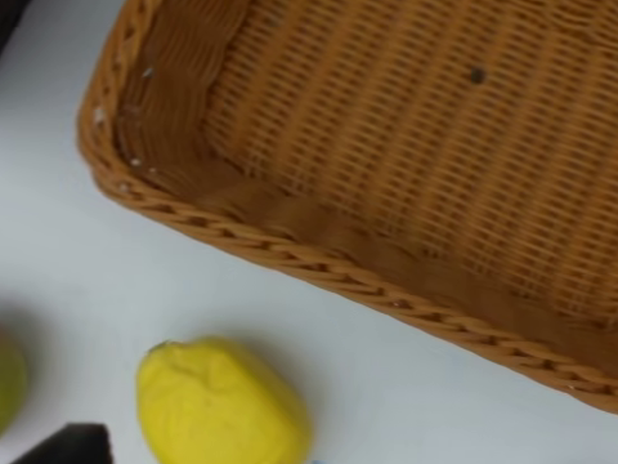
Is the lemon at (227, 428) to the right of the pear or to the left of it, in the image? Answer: right
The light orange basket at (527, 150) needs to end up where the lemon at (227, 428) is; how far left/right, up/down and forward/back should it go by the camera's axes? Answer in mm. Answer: 141 millimeters left, then 129 millimeters down, then 63 millimeters back
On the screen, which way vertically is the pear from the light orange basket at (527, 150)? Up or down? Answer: down
